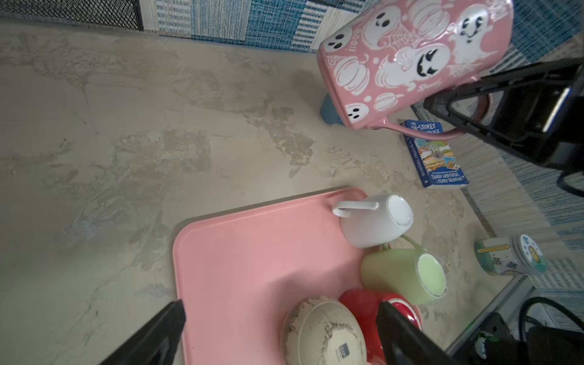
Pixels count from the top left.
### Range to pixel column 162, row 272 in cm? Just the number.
27.2

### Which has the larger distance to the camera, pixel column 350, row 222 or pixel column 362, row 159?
pixel column 362, row 159

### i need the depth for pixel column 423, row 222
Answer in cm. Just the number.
48.8

